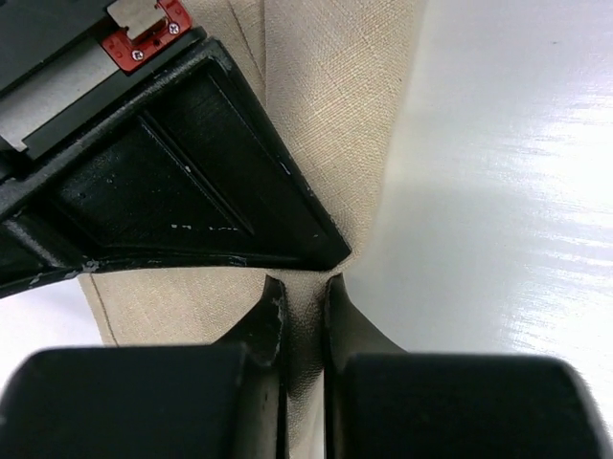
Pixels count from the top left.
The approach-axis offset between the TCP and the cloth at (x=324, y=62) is 5.7 centimeters.
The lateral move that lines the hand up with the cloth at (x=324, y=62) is 0.6 centimeters right.
